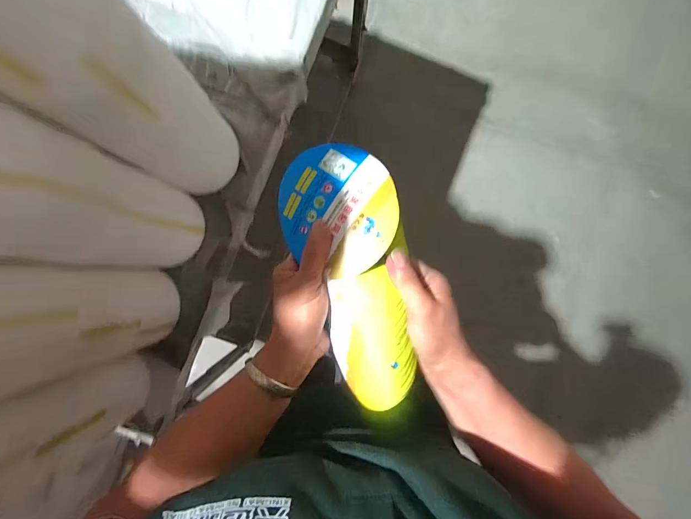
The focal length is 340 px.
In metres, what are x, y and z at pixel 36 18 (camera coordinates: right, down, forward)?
(-0.205, -0.160, 0.232)

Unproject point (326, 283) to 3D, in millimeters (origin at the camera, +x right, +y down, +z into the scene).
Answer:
(-17, 21, 295)

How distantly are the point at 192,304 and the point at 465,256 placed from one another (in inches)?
39.37

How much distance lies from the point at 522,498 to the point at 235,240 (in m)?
0.49

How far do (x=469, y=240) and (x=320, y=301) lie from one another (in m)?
1.07

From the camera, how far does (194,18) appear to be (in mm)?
553

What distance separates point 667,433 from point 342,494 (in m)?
1.83

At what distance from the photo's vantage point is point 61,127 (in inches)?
12.23

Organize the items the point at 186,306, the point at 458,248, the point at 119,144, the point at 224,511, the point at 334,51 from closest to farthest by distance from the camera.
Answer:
the point at 224,511 < the point at 119,144 < the point at 186,306 < the point at 334,51 < the point at 458,248

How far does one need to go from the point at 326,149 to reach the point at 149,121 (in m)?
0.20

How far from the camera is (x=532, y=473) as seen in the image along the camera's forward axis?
0.27 metres

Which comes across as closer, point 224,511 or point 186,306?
point 224,511

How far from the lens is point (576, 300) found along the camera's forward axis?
1.20 meters

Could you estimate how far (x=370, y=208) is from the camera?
0.947ft

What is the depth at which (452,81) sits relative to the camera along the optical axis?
3.984 feet

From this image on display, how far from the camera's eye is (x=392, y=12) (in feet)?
3.98

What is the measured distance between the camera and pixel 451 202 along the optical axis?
4.148ft

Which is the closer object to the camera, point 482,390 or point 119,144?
point 482,390

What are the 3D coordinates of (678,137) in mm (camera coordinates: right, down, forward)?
(1330, -486, 1320)

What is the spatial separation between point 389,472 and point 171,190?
43.8 centimetres

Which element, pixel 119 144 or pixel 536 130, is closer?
pixel 119 144

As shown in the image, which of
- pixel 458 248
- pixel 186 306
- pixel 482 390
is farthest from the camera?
pixel 458 248

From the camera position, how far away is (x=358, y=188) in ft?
0.97
